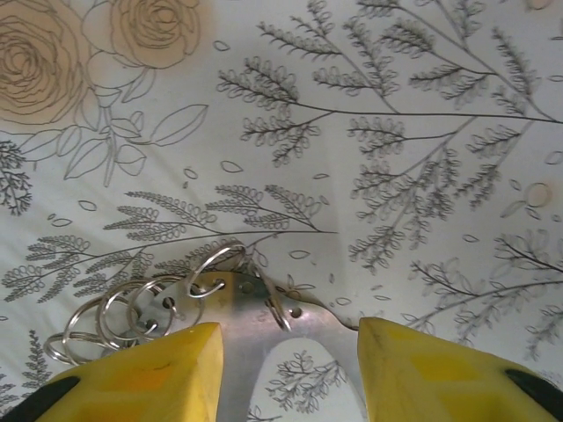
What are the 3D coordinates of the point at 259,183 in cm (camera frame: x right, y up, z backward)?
(-0.8, 0.9, -11.2)

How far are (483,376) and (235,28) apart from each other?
0.108m

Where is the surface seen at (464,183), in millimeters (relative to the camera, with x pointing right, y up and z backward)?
(62, 10, -117)

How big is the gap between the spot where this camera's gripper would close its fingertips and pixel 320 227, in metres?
0.038

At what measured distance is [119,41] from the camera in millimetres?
102

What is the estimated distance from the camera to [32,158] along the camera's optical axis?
0.347ft

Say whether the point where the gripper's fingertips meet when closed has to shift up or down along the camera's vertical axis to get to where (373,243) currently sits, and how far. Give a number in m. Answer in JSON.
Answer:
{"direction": "up", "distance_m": 0.023}

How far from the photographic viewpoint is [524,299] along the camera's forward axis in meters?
0.126

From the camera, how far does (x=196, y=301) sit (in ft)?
0.381

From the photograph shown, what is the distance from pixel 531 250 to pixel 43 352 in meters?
0.176

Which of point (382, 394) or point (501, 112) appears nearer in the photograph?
point (382, 394)

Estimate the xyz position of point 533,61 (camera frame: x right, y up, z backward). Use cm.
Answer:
(8.2, 4.9, -11.2)

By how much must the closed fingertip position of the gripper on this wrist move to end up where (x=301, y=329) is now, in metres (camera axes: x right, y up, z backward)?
(0.004, -0.008, -0.028)

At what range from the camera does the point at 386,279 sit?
0.121 m

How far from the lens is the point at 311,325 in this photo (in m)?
0.122

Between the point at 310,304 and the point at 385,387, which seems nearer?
the point at 385,387

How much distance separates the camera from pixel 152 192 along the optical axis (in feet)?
0.362

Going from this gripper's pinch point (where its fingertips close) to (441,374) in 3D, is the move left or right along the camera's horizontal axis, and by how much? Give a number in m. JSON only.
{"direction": "right", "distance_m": 0.032}

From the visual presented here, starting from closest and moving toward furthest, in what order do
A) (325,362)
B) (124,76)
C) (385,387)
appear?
(385,387) → (124,76) → (325,362)

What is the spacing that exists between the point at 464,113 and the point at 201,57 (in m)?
0.087

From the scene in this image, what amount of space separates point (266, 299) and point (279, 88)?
70 millimetres

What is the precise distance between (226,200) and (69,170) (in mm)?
50

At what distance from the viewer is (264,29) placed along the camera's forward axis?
104mm

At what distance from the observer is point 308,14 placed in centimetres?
10.5

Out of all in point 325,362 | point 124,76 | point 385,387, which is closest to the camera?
point 385,387
